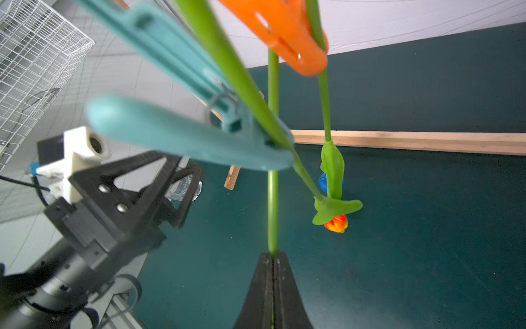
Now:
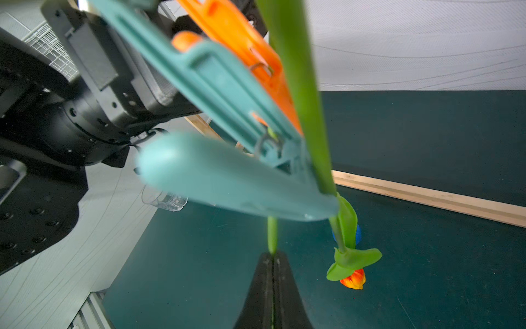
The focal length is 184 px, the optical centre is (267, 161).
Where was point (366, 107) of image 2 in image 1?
[386, 62]
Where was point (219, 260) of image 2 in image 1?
[246, 243]
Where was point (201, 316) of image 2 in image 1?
[237, 302]
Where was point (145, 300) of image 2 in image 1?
[174, 294]
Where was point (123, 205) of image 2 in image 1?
hidden
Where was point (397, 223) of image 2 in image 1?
[442, 176]
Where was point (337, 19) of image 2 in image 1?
out of view
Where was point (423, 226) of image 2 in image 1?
[472, 174]
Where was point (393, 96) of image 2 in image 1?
[414, 46]
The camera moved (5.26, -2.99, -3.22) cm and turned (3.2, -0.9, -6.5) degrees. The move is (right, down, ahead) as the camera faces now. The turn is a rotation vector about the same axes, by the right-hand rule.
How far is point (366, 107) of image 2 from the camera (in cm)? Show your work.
Same point in image 1: (386, 62)
Lens distortion: small, but non-square pixels can throw off triangulation
Estimated depth ≈ 46.5 cm
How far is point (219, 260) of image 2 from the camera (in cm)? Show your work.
Same point in image 1: (246, 243)
Lens distortion: small, but non-square pixels can throw off triangulation
Estimated depth ≈ 41.5 cm
